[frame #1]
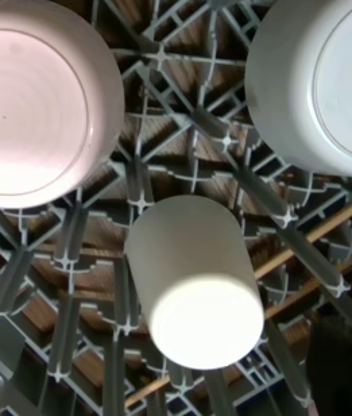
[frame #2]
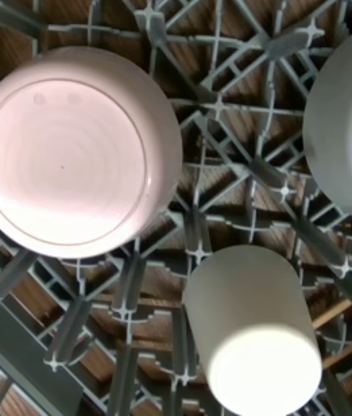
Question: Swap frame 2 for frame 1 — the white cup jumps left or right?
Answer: left

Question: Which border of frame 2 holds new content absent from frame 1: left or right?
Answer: left

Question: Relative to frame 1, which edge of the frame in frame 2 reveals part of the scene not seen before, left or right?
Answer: left

